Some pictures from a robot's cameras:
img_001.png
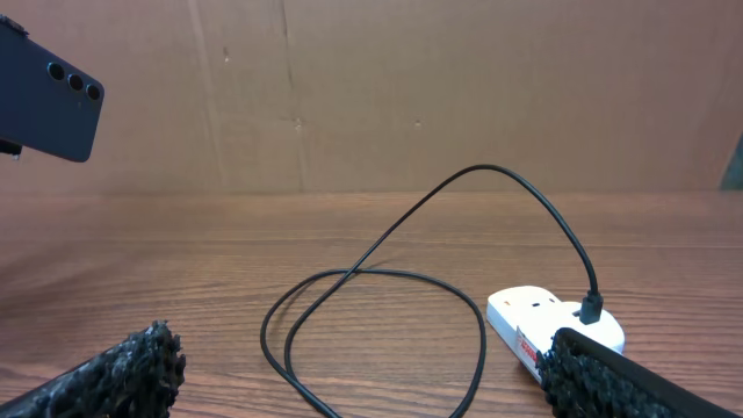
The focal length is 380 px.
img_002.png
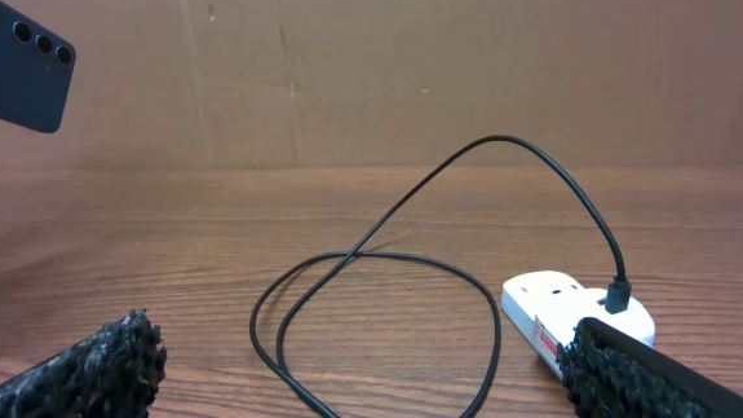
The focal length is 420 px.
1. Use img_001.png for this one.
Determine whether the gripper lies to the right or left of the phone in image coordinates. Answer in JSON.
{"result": "right"}
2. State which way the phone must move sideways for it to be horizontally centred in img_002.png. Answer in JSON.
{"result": "right"}
